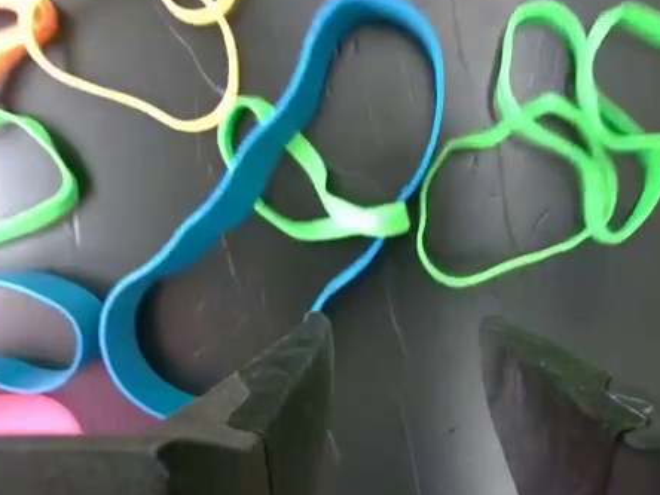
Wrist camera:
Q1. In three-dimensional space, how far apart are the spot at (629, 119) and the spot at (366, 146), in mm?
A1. 78

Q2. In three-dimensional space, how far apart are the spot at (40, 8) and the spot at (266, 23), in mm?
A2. 74

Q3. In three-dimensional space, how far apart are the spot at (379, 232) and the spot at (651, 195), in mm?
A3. 81

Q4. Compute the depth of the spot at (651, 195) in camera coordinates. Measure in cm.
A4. 13.4

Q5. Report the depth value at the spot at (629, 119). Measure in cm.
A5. 13.3

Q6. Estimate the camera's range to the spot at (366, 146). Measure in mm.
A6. 152

